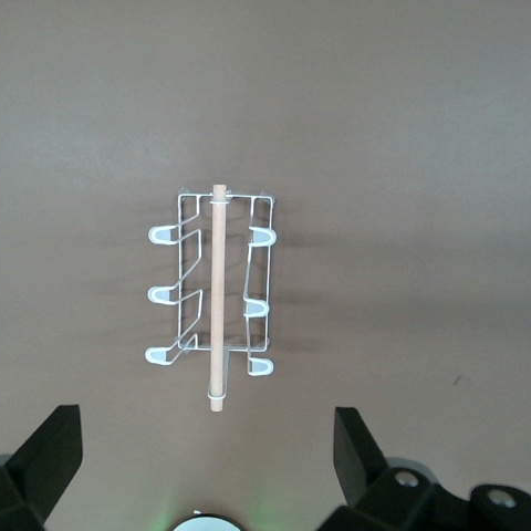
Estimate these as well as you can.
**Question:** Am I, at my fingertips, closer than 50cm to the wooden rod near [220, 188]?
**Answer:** yes

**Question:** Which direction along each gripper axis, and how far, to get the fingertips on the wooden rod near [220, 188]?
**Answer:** 0.4cm to the left, 12.0cm up, 28.1cm forward

